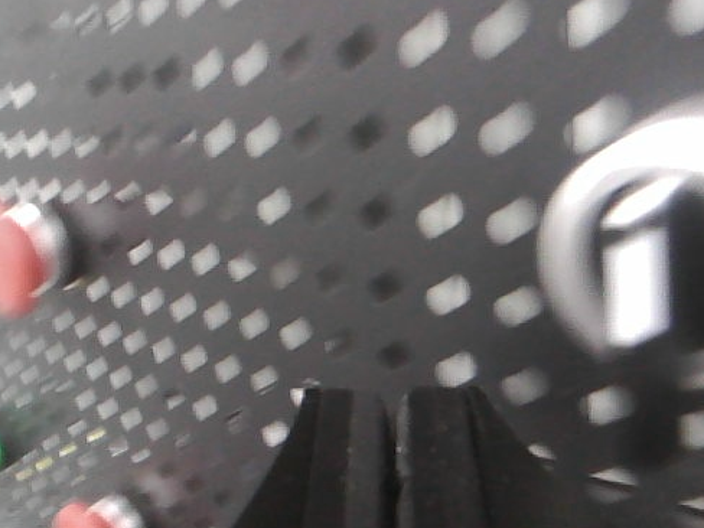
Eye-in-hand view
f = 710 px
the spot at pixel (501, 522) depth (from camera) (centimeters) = 7.4
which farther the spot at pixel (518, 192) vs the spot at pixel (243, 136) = spot at pixel (243, 136)
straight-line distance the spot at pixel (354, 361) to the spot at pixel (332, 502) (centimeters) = 9.2
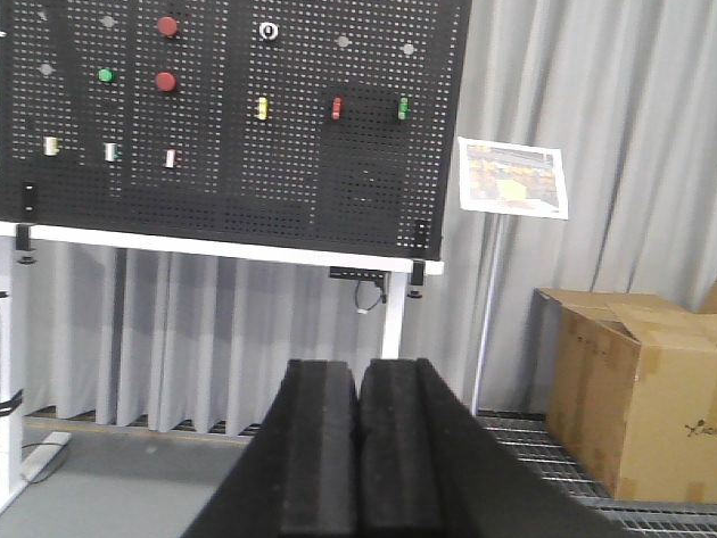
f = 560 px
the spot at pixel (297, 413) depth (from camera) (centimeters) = 9.5
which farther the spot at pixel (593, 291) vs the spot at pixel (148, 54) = spot at pixel (593, 291)
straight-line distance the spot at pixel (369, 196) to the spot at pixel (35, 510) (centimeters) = 125.0
